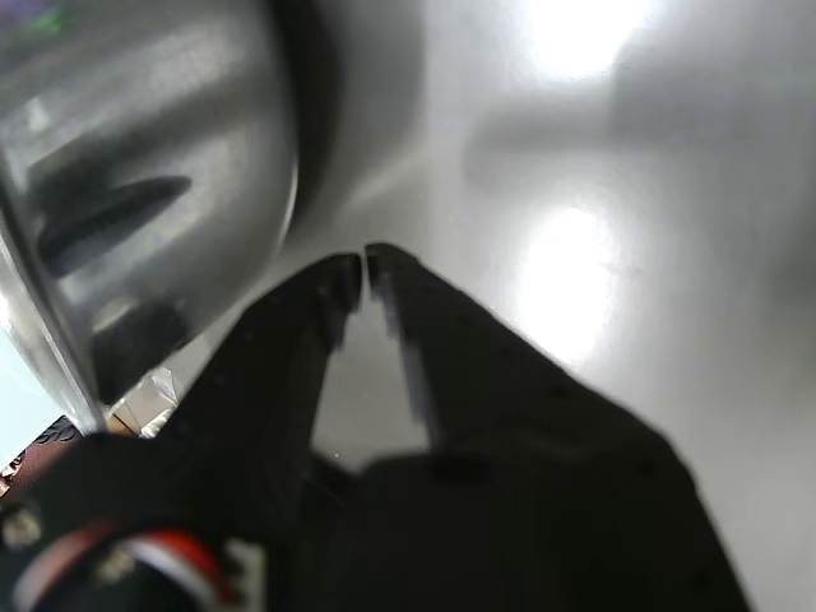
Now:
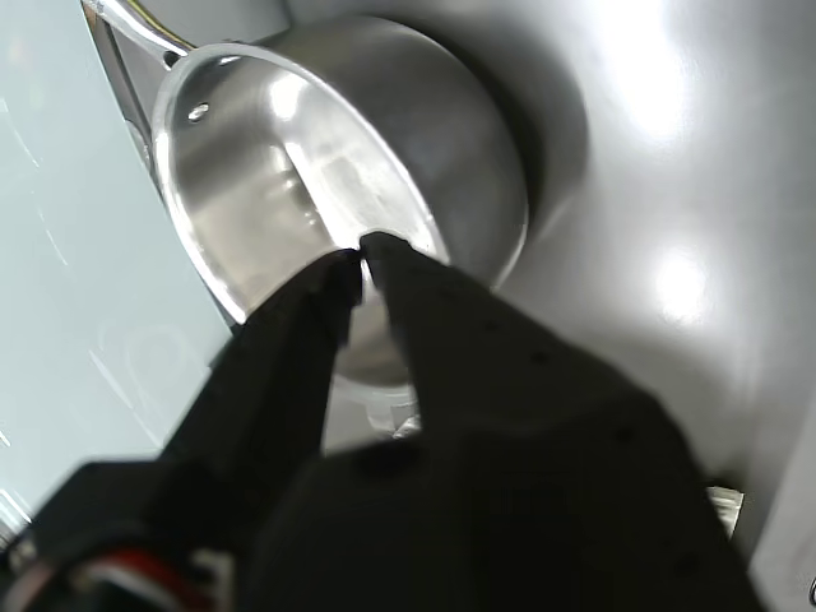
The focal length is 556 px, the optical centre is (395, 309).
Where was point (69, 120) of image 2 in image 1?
out of view
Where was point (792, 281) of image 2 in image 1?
[733, 407]
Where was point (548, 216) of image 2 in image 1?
[337, 194]
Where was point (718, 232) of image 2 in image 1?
[625, 297]
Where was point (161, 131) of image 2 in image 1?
out of view
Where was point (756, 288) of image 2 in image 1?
[667, 399]
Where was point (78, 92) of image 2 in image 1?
out of view
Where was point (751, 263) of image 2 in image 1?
[671, 361]
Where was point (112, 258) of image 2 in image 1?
out of view
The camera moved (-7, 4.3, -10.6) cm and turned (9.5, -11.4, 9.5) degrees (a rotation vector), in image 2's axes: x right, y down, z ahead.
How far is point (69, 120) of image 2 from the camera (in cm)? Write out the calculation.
Match in image 1: out of view, so can't triangulate
Depth by eye: about 43.7 cm
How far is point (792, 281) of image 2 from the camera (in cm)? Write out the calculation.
Match in image 1: (733, 407)
Lens distortion: too large to triangulate
Depth by eye: about 21.1 cm
